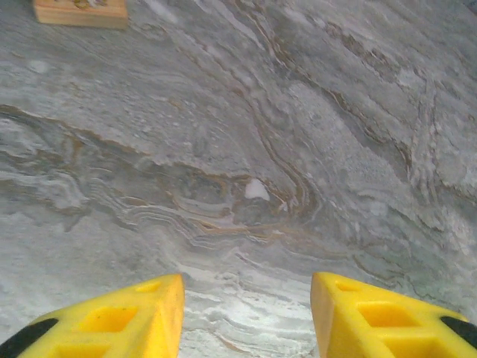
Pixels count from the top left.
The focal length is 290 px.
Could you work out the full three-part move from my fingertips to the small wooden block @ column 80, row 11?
Left by 122 mm / up by 91 mm / forward by 174 mm
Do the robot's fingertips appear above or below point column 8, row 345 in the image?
Above
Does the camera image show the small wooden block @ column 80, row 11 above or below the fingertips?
Above
